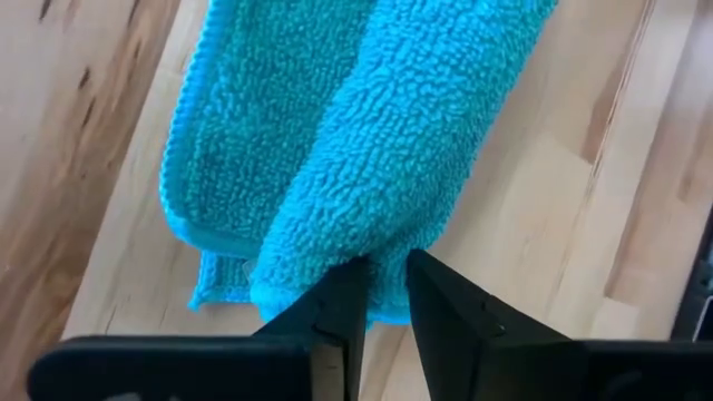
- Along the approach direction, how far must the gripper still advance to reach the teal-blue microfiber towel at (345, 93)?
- 0.014 metres
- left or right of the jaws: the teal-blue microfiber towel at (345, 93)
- left
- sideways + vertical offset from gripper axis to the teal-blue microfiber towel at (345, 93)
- left: 0.014 metres, up: 0.050 metres
